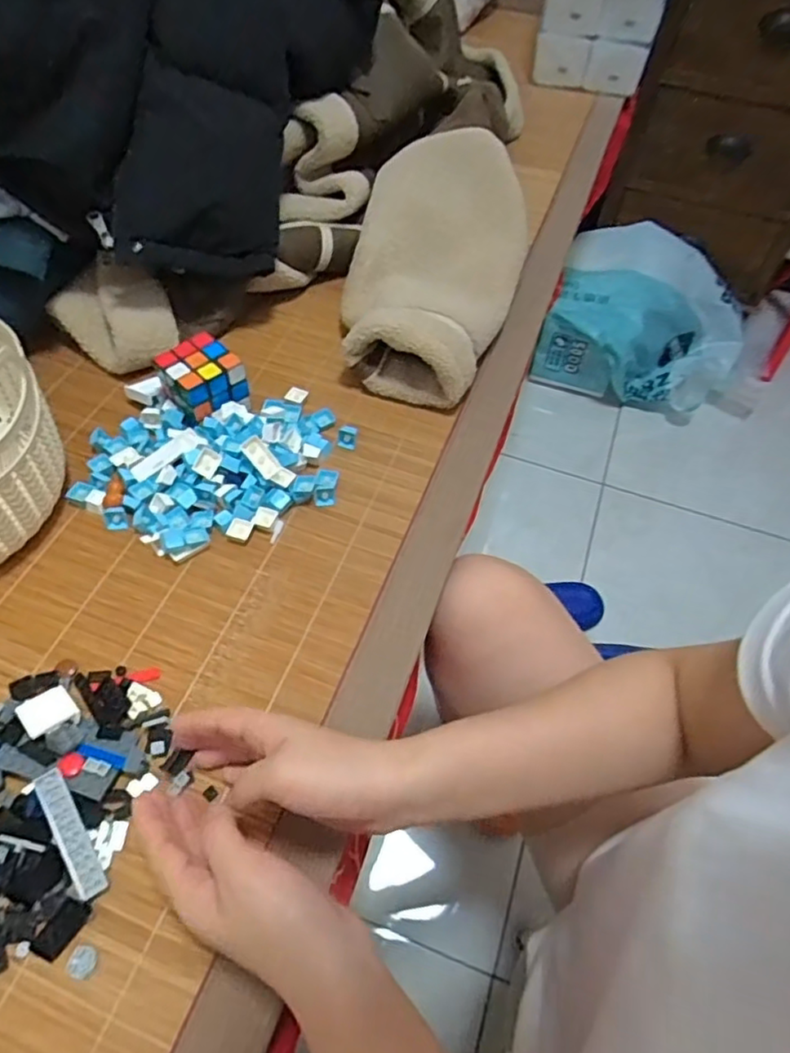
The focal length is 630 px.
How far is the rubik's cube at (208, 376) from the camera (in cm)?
58.4
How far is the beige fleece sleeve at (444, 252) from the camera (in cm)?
68.1
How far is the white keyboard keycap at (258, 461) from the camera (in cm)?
54.1
